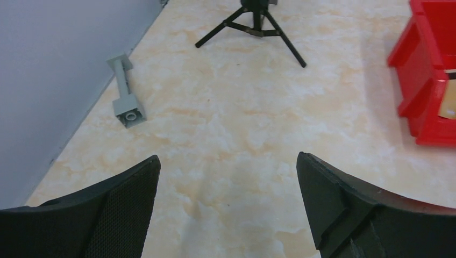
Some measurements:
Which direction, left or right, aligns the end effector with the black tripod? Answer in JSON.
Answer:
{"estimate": "right"}
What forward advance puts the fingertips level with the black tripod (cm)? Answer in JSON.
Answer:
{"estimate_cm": 28.9}
